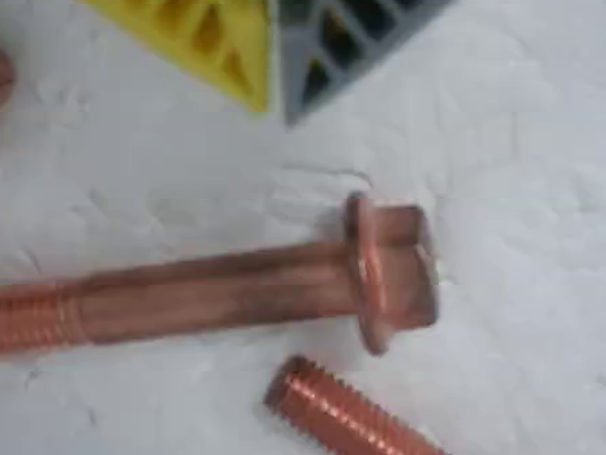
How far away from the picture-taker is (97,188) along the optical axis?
0.164 meters

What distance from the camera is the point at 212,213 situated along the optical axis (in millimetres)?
161

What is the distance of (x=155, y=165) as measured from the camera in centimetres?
16.2

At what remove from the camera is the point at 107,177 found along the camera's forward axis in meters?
0.163

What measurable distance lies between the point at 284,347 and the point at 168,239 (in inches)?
1.67

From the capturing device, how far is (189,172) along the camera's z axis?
0.161 metres

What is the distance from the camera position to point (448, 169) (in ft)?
0.514

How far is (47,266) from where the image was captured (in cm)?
16.5

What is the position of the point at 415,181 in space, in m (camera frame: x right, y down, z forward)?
(0.028, -0.012, 0.157)

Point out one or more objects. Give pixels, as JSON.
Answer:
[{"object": "bolt", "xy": [165, 297]}]

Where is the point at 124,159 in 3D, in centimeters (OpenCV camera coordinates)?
(-4.8, -1.8, 16.3)

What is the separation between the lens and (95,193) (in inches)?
6.45
